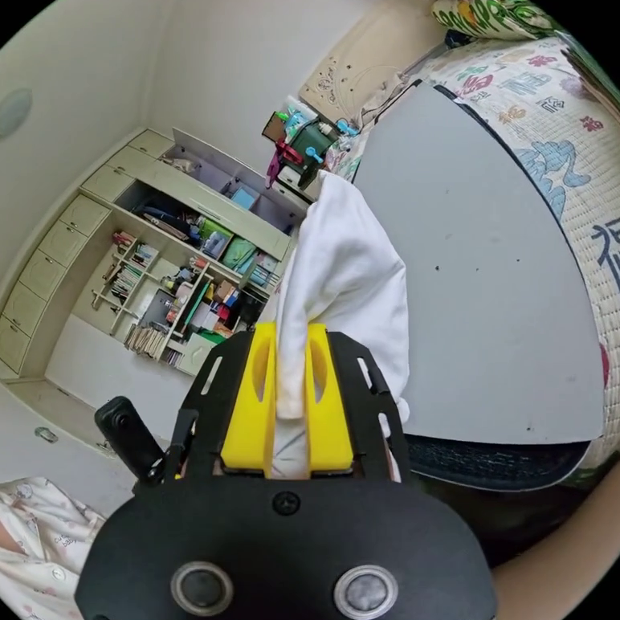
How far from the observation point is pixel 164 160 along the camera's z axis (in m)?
2.446

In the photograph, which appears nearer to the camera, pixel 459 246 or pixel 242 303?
pixel 459 246

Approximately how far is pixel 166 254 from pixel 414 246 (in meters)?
3.261

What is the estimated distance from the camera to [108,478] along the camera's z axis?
40.57 inches

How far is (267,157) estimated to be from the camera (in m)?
2.569

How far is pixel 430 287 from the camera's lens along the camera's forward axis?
0.278m

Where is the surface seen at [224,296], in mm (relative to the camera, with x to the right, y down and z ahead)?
(-1068, -180, 2712)

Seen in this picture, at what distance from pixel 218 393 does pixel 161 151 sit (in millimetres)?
3909

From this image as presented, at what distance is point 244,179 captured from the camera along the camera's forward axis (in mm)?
2981

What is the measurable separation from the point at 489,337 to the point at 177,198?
3318mm

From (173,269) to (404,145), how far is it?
10.440ft

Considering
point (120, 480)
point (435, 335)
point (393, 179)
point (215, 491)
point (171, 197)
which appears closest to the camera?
point (215, 491)

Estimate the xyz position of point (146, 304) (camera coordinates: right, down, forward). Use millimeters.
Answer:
(-2171, -113, 2537)

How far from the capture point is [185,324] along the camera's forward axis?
2363mm

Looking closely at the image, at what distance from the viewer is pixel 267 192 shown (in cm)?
310.8

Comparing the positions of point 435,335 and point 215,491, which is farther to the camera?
point 435,335

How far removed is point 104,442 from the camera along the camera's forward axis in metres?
1.368

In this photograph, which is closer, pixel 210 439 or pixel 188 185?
pixel 210 439

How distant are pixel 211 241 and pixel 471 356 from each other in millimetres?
3015

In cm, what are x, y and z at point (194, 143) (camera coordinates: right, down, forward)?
(-155.1, -242.1, 248.5)

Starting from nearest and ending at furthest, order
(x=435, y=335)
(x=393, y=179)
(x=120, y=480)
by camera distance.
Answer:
(x=435, y=335) < (x=393, y=179) < (x=120, y=480)

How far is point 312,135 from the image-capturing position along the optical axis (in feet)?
6.342

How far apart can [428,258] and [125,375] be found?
131.40 inches
